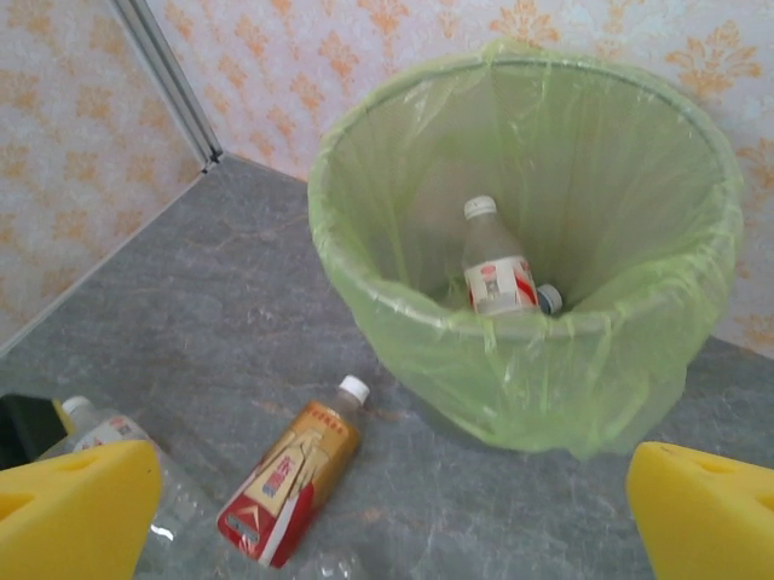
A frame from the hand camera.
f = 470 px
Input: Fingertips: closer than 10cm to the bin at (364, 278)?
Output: No.
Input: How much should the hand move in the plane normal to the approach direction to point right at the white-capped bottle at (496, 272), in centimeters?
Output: Right by 9.8cm, then down by 11.0cm.
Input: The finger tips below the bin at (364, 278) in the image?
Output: Yes.
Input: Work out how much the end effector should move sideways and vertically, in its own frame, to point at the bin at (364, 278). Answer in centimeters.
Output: Left by 1.6cm, then down by 4.0cm.
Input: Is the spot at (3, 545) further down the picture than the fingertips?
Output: Yes.
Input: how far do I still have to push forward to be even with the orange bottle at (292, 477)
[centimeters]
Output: 23.5cm.
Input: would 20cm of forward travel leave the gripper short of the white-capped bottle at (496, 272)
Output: Yes.
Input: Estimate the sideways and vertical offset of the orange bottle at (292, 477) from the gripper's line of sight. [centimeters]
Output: Left by 9.0cm, then down by 26.6cm.
